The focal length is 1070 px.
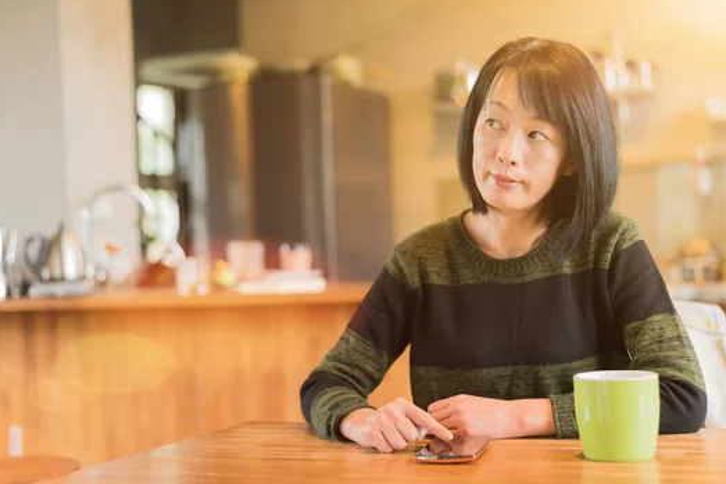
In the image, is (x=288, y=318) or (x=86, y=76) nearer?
(x=288, y=318)

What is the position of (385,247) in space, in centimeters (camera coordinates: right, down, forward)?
(12, 3, 595)

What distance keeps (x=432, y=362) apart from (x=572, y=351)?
0.20 meters

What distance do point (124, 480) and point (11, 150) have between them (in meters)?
3.44

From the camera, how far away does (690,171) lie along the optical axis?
5.37 m

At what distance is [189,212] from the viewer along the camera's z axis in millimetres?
6353

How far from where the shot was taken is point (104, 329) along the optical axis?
336 cm

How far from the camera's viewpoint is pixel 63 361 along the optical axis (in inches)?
133

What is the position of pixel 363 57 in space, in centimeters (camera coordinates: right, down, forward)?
(0, -105, 607)

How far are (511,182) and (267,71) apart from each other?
4.38 metres

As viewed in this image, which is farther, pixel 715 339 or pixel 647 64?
pixel 647 64

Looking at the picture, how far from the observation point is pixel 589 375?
3.74 feet

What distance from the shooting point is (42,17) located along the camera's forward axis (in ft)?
14.0

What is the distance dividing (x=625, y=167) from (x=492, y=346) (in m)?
4.22

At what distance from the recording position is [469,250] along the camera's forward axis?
1539 mm

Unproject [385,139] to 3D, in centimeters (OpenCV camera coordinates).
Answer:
(12, -57, 593)

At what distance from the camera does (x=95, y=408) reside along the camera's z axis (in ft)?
11.0

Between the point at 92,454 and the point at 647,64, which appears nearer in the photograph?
the point at 92,454

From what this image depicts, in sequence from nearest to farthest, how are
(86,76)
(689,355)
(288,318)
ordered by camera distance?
(689,355)
(288,318)
(86,76)

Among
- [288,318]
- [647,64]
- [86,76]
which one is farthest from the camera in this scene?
[647,64]

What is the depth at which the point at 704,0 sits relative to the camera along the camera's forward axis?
5370 mm

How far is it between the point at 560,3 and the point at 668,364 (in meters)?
4.56

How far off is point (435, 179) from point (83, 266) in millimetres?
2690
